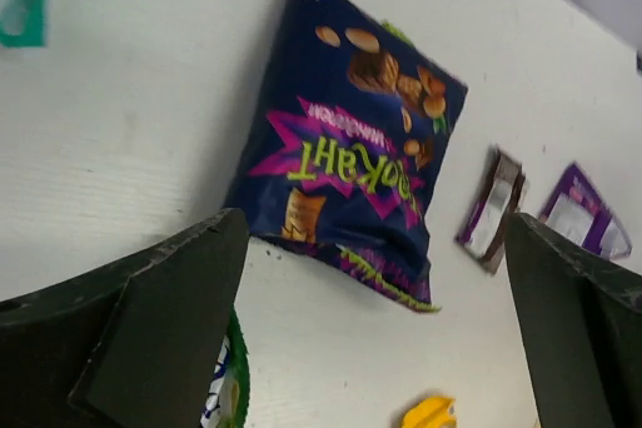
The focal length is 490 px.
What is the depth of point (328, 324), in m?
0.375
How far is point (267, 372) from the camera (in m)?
0.340
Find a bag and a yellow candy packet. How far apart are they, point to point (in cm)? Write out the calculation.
Bag: at (357, 113), depth ≈ 33.1 cm
Yellow candy packet: at (429, 422), depth ≈ 41.5 cm
Gap across the image ≈ 25.9 cm
Depth gap = 41.5 − 33.1 = 8.4 cm
Straight-line distance = √(gap across the image² + depth gap²) = √(25.9² + 8.4²) = 27.2 cm
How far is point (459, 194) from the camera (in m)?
0.488
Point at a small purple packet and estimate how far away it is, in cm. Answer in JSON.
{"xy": [577, 212], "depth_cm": 58.1}
